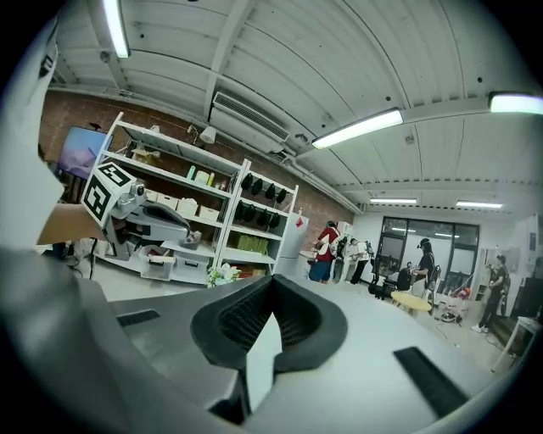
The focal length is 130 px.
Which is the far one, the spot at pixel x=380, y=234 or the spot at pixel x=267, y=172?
Of the spot at pixel x=380, y=234 and the spot at pixel x=267, y=172, the more distant from the viewpoint is the spot at pixel x=380, y=234.
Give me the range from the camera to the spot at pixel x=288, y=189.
The z-distance from the camera to the spot at pixel x=288, y=189 is 2.19 m.
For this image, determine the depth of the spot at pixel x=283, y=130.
The spot at pixel x=283, y=130 is at a depth of 1.87 m.
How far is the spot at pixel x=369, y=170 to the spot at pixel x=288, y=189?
Measured point to point, the spot at pixel x=369, y=170 and the spot at pixel x=288, y=189 are 2.04 m apart.
